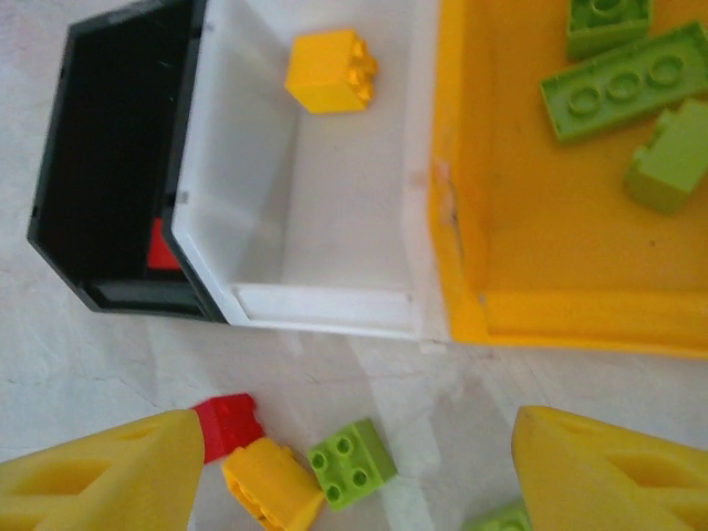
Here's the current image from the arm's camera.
Drag the black bin seen at (104, 156) horizontally toward the nearest side edge of the frame. Which of its sides is at the back, left or right?
right
If a curtain were drawn across the photo starting from the right edge, would the orange-yellow bin seen at (521, 198) be hidden before the centre is?
yes
Which half of the photo would you search to find the part of the orange-yellow bin seen at (521, 198), left or right?
right
